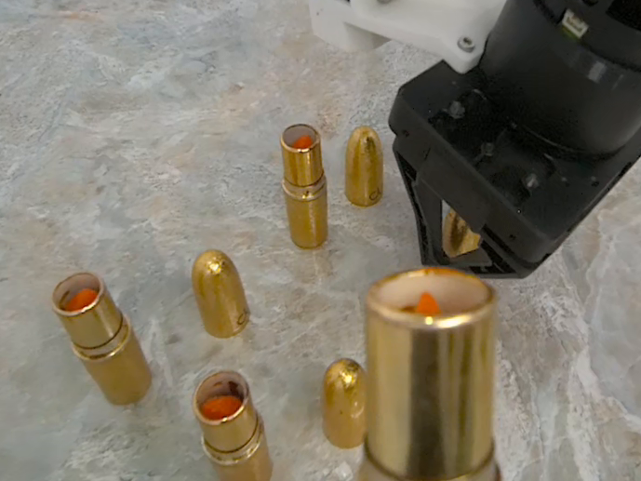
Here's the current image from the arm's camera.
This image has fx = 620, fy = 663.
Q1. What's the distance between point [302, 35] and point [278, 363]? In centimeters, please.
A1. 21.4 cm

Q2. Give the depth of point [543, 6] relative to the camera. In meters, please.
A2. 0.163 m

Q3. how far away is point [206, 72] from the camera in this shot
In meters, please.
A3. 0.386 m

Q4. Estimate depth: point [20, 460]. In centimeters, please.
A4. 25.9 cm

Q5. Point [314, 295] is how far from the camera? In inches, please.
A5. 11.4 in

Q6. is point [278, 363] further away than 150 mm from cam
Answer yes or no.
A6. yes

